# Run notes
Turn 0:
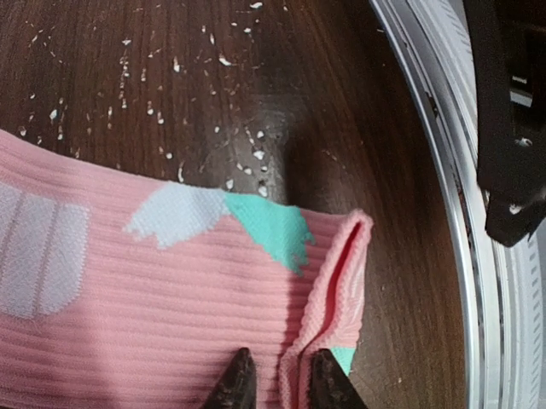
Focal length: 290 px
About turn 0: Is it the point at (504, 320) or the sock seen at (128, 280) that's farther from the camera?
point at (504, 320)

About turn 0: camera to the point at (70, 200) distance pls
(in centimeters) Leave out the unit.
7.7

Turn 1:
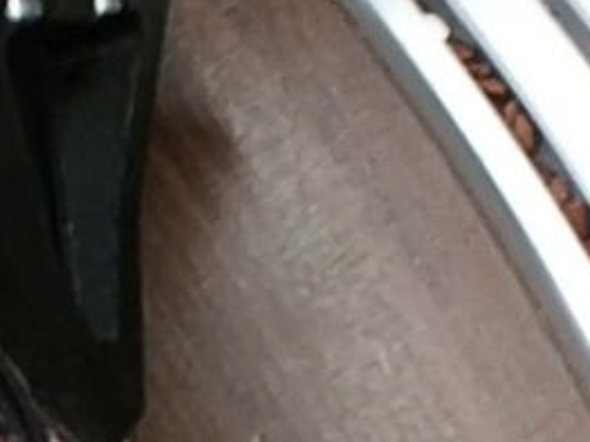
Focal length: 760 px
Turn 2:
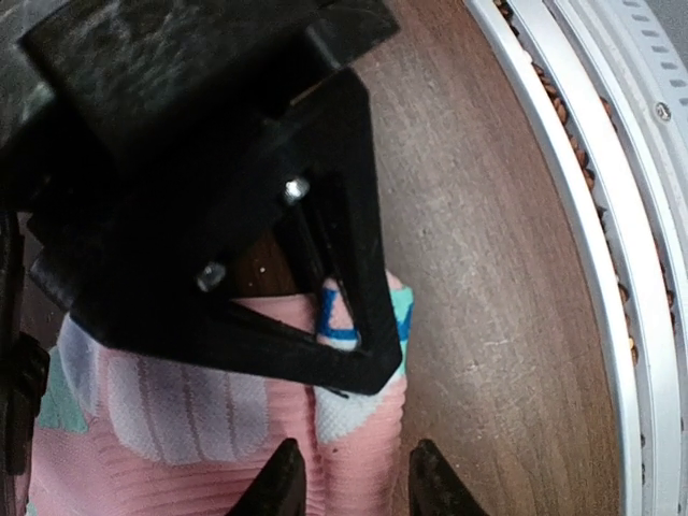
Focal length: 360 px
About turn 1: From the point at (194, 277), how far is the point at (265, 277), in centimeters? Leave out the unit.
1.3

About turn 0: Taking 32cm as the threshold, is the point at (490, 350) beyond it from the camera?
No

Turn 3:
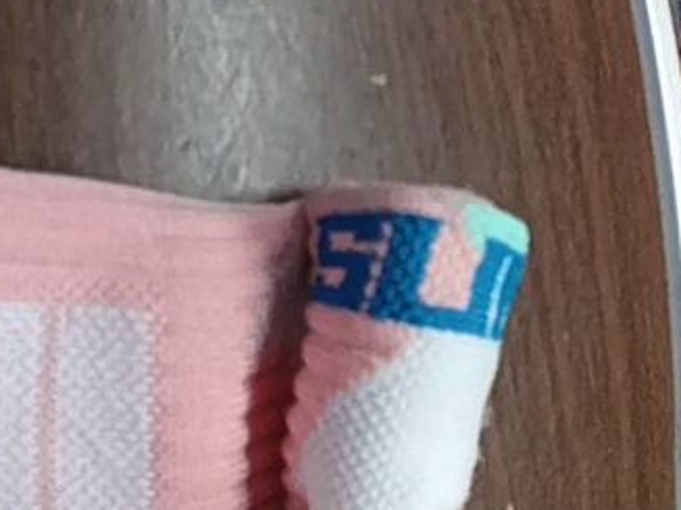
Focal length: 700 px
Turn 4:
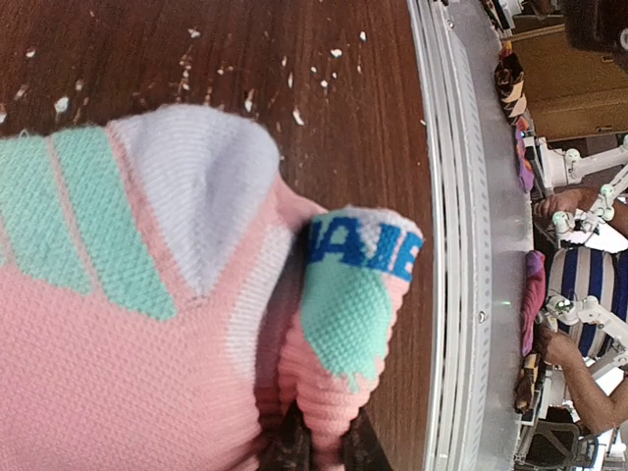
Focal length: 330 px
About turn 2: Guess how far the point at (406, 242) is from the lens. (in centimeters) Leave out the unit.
12.3

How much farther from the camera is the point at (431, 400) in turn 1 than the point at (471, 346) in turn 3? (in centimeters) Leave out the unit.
4.8

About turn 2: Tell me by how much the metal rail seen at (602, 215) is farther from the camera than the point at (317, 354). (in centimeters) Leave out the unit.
4.4

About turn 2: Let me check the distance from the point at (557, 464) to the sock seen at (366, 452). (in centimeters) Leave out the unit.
8.6

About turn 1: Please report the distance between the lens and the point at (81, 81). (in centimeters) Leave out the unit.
10.8

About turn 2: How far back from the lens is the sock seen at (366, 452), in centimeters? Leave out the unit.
10.1

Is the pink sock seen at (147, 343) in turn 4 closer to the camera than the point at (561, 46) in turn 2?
Yes

